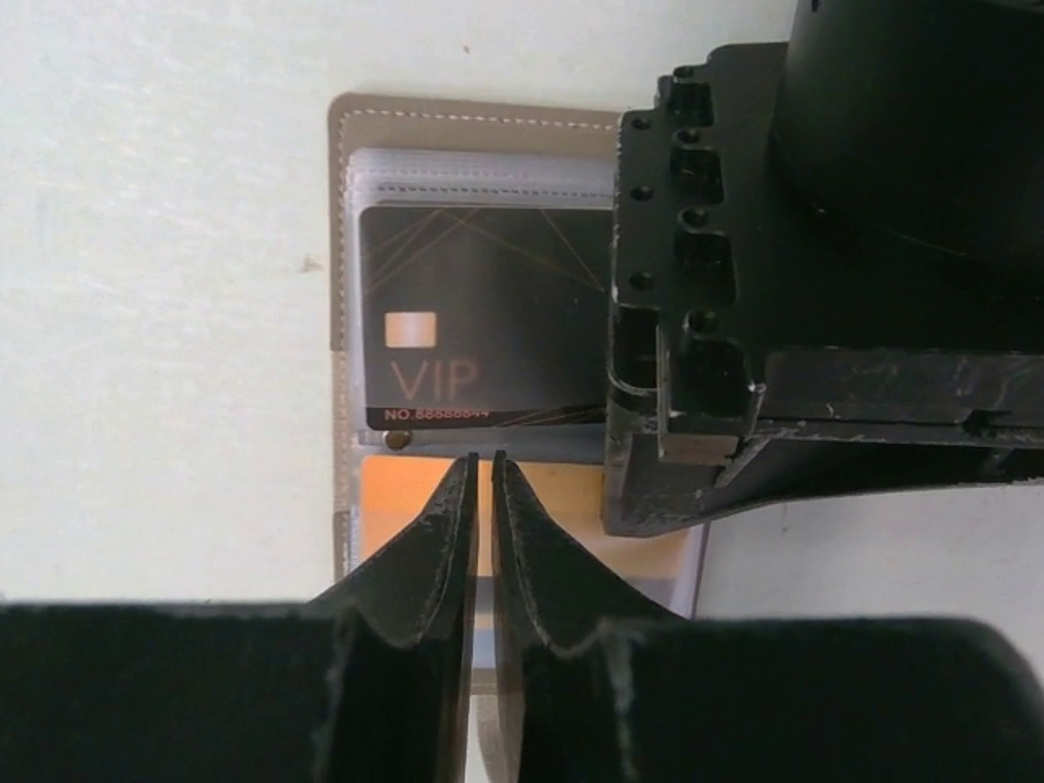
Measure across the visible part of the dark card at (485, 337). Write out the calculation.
Physical span ≈ 5.1 cm
Edges: (485, 207), (485, 426)
Span in pixels = 426 − 207 = 219 px
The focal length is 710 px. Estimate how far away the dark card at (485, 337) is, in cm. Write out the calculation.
Depth = focal length × physical span / span in pixels = 710 × 5.1 / 219 = 16.5 cm
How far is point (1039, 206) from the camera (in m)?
0.075
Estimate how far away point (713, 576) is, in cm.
20.9
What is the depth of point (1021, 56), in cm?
6.6
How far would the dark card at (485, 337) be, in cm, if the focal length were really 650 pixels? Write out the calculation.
Depth = focal length × physical span / span in pixels = 650 × 5.1 / 219 = 15.1 cm
